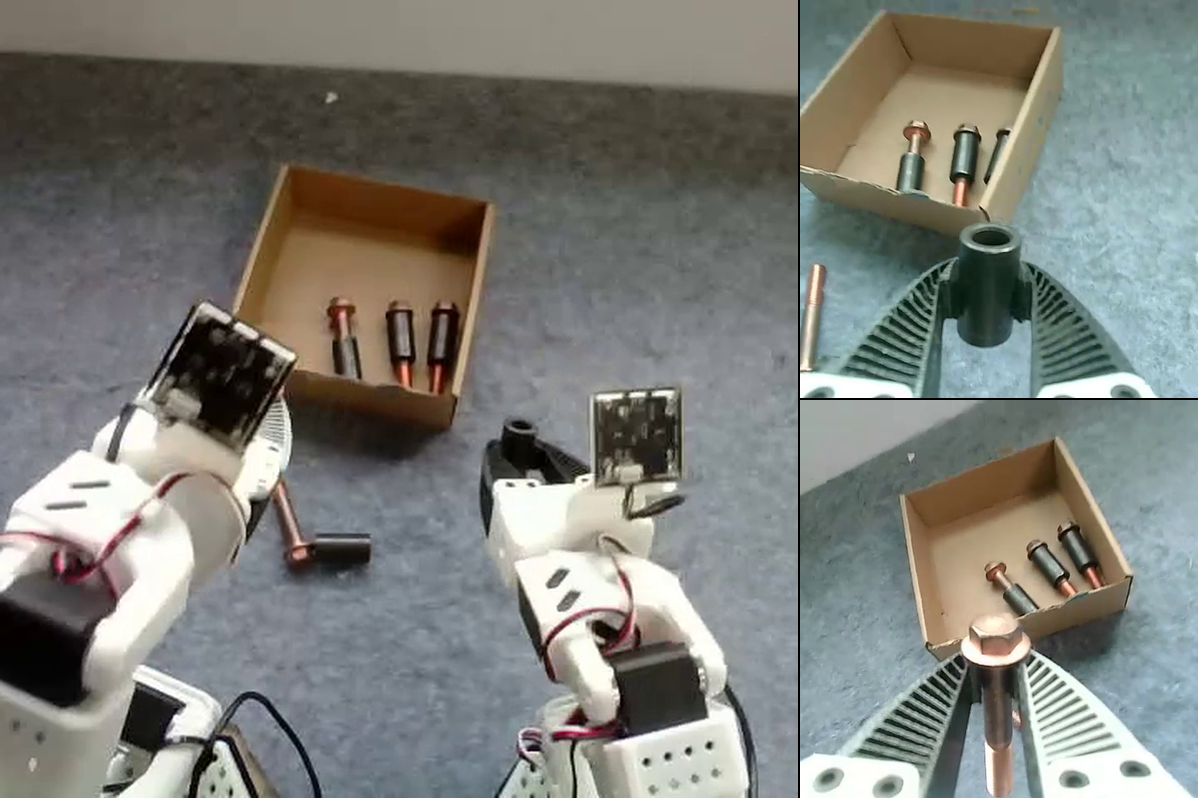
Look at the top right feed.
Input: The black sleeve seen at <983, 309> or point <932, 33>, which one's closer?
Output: The black sleeve seen at <983, 309>.
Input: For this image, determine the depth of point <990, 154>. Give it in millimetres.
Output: 278 millimetres.
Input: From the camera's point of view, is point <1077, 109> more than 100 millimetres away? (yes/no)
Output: Yes.
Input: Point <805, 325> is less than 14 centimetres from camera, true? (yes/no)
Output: No.
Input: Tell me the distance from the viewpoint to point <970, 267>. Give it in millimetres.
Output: 107 millimetres.
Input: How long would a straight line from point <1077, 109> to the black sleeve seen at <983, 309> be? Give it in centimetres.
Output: 22 centimetres.
